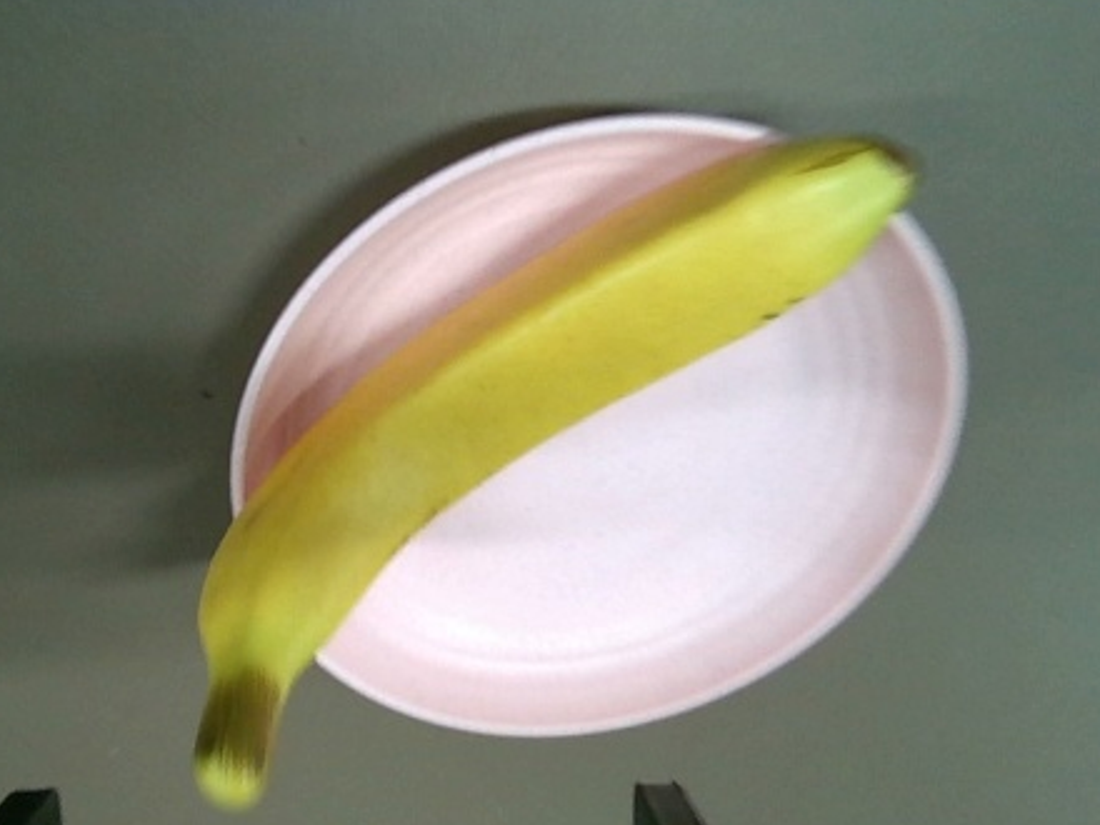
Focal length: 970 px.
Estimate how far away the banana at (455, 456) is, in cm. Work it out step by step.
True size ≈ 17.1 cm
Opposite edges: (210, 677), (807, 141)
Apparent size = sqrt((807 - 210)^2 + (677 - 141)^2) = 802 px
Distance from the camera = focal length * true size / apparent size = 970 * 17.1 / 802 = 20.7 cm
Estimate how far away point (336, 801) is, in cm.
35.2
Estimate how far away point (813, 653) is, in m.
0.332
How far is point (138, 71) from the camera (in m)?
0.211
